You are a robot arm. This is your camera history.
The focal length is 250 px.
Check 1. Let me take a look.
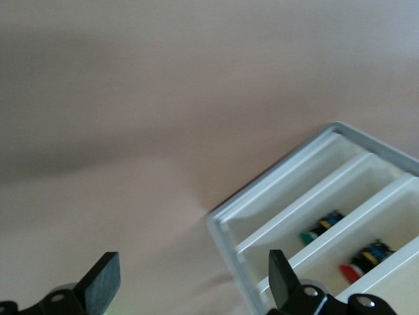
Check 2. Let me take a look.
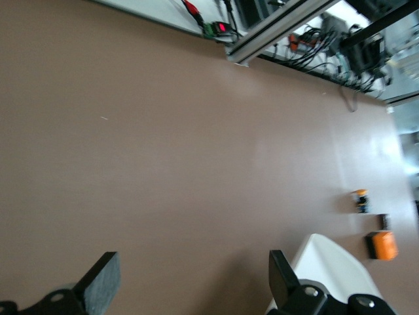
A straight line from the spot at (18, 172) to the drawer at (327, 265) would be 56.5 cm long.
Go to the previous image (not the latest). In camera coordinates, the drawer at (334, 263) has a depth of 37.5 cm.
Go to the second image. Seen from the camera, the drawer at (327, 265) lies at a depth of 52.6 cm.
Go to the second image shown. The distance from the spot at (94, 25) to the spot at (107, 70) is 7.5 cm.
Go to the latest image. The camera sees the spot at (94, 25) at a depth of 40.1 cm.
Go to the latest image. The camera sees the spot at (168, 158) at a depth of 44.6 cm.
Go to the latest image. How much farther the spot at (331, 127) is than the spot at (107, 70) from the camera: 49.7 cm.
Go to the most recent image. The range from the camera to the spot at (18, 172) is 30.5 cm.
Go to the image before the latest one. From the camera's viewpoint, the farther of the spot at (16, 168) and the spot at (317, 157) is the spot at (317, 157).
